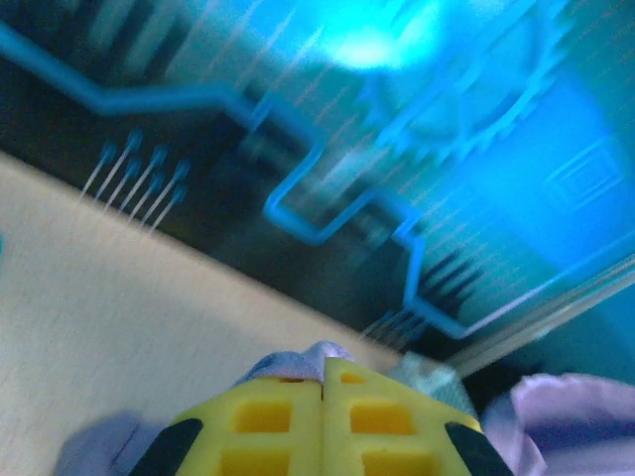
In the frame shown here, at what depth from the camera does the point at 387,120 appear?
21.81 inches

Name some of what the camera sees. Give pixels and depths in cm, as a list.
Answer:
- t-shirt [298, 365]: 8.3 cm

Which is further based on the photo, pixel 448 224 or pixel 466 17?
pixel 448 224

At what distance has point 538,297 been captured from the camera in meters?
0.843

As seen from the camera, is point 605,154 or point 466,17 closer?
point 466,17

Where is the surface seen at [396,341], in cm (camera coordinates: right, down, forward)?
(18.4, 24.3, 89.9)

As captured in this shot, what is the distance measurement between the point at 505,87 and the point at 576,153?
189mm

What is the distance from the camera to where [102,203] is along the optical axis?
58.1 centimetres

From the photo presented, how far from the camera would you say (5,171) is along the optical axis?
499mm

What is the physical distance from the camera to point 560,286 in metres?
0.825

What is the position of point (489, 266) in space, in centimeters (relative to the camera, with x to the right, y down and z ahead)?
(34.4, 5.8, 76.9)

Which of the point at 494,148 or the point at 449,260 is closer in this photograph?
the point at 494,148

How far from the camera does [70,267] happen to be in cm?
48.0

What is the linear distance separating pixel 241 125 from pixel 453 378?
725 millimetres

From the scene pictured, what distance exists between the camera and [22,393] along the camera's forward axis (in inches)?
14.37

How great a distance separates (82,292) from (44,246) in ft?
0.244

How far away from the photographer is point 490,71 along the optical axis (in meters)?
0.525

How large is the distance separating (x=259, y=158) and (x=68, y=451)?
0.408m
